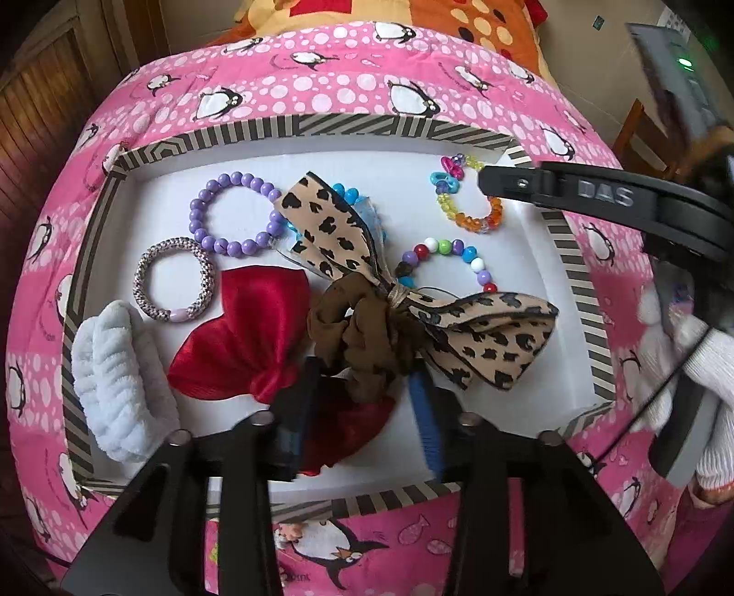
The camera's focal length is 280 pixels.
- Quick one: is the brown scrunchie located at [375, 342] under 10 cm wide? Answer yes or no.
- Yes.
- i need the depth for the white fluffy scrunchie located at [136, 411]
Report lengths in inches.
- 3.4 in.
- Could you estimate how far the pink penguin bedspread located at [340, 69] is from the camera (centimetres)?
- 22.0 cm.
